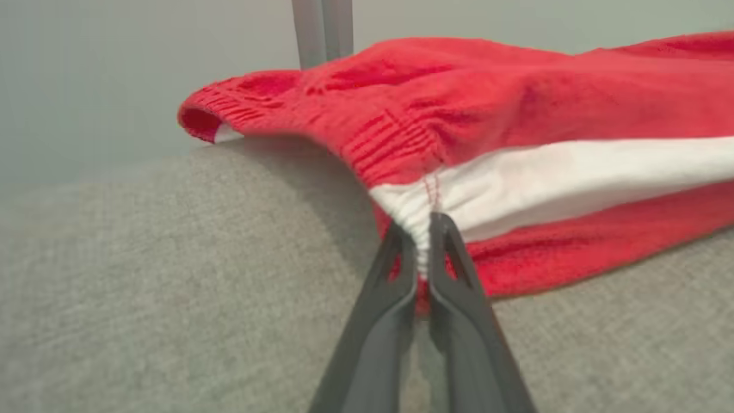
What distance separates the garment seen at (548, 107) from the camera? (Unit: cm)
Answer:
10.5 centimetres
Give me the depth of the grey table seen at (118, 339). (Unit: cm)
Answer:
9.7 centimetres
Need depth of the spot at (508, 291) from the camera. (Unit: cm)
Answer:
10.2 centimetres
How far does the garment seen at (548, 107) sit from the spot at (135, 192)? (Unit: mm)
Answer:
126 millimetres
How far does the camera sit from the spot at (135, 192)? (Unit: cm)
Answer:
13.8 centimetres
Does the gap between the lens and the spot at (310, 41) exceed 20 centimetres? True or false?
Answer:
true
